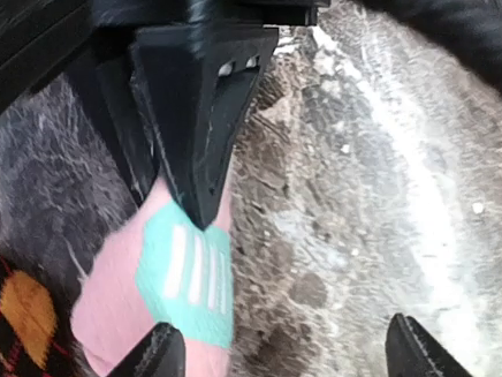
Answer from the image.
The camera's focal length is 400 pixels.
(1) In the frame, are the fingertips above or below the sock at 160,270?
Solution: The fingertips appear below the sock at 160,270 in the frame.
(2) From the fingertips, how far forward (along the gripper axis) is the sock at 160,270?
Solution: Still 2.7 centimeters.
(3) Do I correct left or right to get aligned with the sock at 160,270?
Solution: Left, as far as I can tell.
